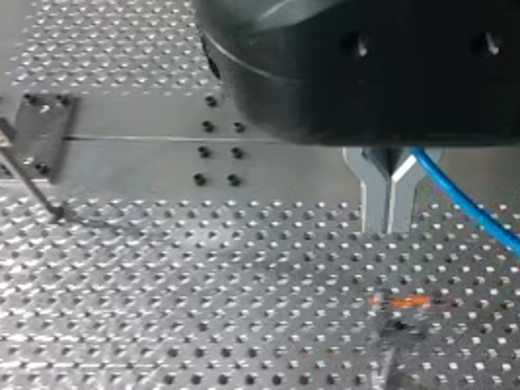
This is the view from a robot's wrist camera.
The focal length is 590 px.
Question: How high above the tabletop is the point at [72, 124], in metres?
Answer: 0.000 metres

